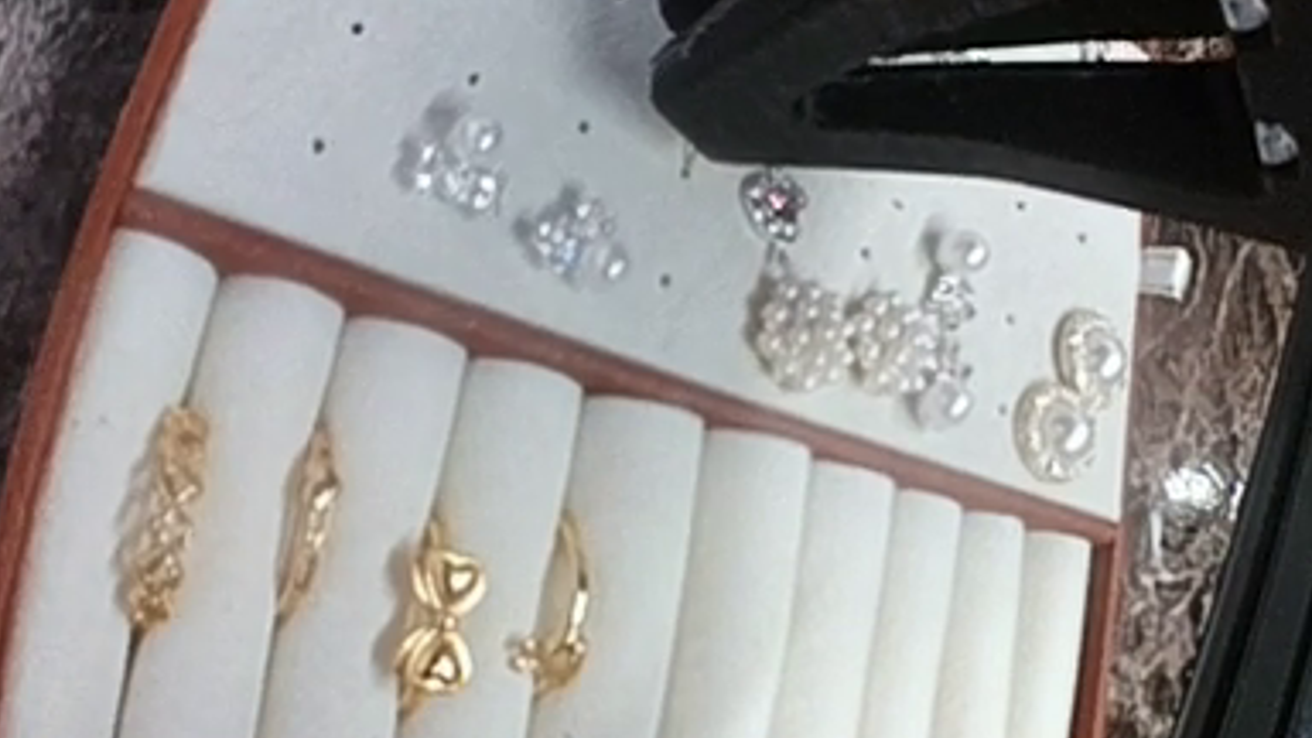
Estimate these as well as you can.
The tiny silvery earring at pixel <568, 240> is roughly 1.0 centimetres across.
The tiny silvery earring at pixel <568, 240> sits 12.8 centimetres from the camera.
